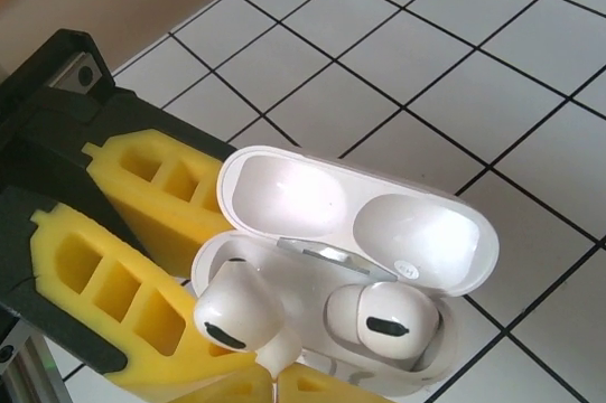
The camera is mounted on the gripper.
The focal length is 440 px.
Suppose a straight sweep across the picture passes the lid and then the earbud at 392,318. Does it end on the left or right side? right
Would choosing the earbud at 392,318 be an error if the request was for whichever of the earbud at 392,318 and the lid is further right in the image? no
